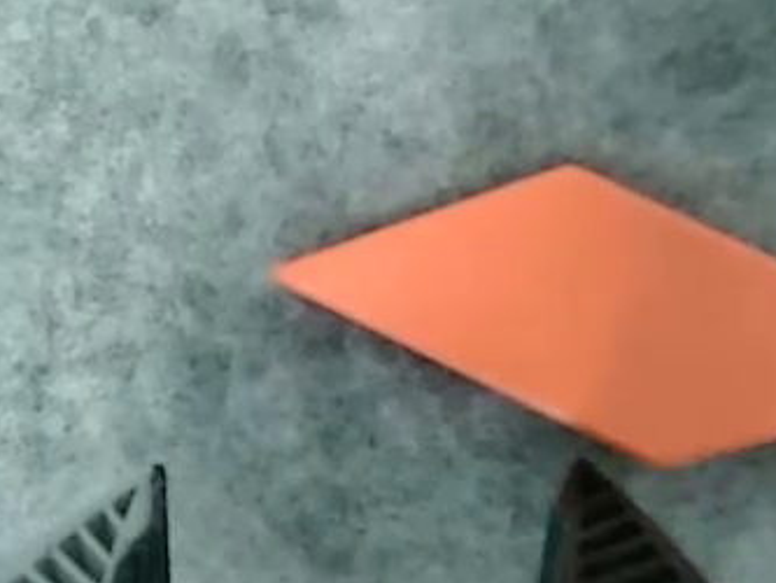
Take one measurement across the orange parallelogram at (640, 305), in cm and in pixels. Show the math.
Real span ≈ 2.5 cm
Endpoints: (583, 429), (683, 213)
Span in the image = √((683 - 583)² + (429 - 213)²) = 238 px
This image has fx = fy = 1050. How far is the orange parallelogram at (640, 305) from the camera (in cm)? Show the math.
Distance = focal length × real span / span in the image = 1050 × 2.5 / 238 = 11.0 cm
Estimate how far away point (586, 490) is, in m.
0.118
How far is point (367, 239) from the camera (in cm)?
11.7
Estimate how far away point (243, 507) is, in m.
0.129
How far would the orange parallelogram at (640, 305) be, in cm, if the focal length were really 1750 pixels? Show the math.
Distance = focal length × real span / span in the image = 1750 × 2.5 / 238 = 18.4 cm
